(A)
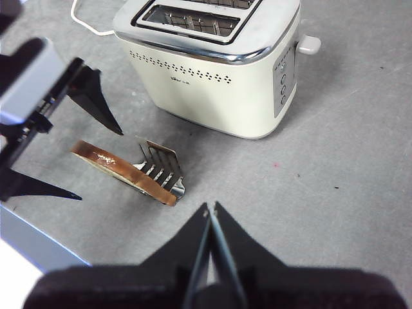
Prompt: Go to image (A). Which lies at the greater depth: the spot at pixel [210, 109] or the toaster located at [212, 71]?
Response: The spot at pixel [210, 109].

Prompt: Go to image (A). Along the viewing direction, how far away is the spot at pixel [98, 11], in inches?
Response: 31.3 inches.

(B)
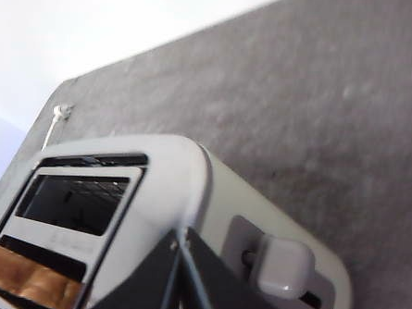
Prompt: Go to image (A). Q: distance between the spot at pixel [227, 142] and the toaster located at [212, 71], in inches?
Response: 6.2 inches.

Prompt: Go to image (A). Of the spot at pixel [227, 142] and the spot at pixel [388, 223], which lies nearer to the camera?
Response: The spot at pixel [388, 223].

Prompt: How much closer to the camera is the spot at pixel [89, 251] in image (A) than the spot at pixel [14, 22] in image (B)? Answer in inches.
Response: 18.5 inches.

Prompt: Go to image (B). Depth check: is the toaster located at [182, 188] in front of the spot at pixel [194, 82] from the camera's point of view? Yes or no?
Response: Yes.

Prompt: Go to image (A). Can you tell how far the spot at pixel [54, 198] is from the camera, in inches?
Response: 19.8 inches.

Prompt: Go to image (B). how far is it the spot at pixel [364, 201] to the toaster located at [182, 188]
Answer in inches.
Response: 7.9 inches.

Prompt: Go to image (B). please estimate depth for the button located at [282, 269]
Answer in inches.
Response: 7.9 inches.

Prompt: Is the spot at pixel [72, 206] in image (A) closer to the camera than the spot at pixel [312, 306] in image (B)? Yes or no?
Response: No.

